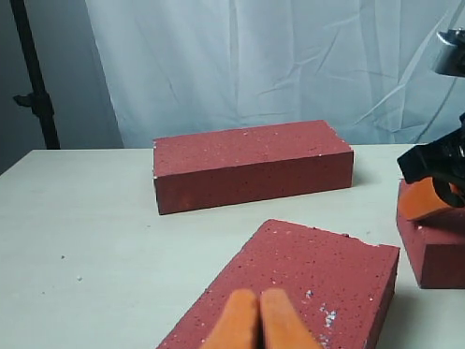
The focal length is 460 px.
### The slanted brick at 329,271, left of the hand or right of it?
Right, judging by the image.

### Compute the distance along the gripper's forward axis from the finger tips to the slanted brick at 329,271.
That'd be 214 mm.

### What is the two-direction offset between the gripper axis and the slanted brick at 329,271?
You'd move 57 mm right and 102 mm down.

